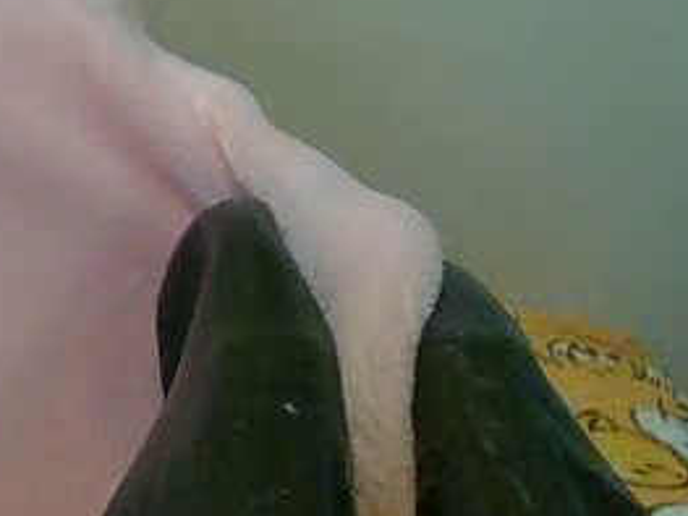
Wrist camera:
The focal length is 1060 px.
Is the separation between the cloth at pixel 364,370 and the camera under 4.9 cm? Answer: No.
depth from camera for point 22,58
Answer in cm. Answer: It's about 11.4 cm away.
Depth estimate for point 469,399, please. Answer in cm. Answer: Its depth is about 6.9 cm.
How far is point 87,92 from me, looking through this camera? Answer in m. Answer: Roughly 0.112 m.
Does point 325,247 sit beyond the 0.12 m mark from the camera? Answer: No.
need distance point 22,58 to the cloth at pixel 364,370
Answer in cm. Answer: Roughly 6.2 cm in a straight line.
